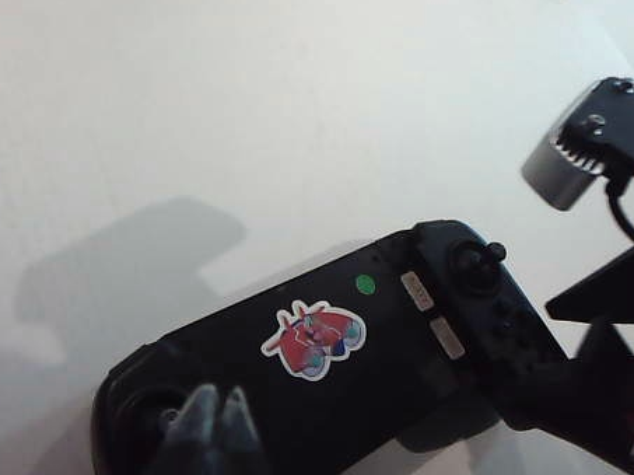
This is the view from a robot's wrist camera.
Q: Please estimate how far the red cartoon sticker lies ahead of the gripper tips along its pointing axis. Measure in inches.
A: 5.6 in
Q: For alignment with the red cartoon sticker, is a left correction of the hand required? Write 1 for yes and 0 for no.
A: 0
